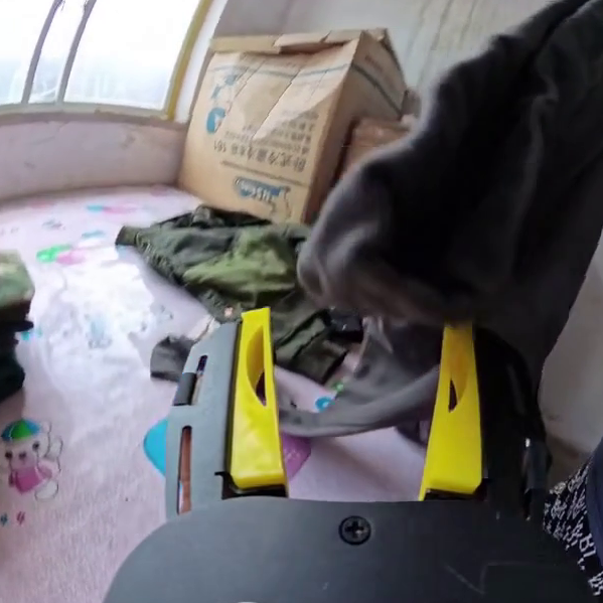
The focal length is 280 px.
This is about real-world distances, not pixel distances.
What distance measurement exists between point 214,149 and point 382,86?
1.08m

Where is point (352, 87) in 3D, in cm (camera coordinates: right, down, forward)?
(20.5, -103.7, 113.2)

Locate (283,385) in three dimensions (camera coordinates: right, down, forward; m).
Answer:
(-0.042, 0.176, 0.589)

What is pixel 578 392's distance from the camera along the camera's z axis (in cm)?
136.8

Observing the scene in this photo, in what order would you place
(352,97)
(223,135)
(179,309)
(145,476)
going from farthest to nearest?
(223,135), (352,97), (179,309), (145,476)

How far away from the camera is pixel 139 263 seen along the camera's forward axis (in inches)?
35.86

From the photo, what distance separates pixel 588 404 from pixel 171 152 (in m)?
3.78

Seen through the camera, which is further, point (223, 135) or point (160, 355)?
point (223, 135)

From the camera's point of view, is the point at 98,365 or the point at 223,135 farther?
the point at 223,135

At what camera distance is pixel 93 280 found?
75.6cm

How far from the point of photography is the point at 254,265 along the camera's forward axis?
81.2cm

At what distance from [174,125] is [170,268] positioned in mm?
1753

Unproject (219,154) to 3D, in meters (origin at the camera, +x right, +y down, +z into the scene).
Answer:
(-0.539, -0.923, 1.651)

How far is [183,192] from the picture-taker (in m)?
2.00

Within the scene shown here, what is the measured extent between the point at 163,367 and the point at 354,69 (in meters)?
1.43

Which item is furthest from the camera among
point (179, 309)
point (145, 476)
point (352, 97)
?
point (352, 97)

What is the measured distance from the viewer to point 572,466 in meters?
1.20

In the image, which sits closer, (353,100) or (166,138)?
(353,100)

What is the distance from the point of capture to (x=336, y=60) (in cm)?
110.5

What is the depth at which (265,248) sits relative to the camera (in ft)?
2.78

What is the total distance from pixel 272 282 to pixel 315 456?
46.4 centimetres

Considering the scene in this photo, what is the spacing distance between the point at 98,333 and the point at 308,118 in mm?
1259

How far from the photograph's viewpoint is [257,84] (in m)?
1.41
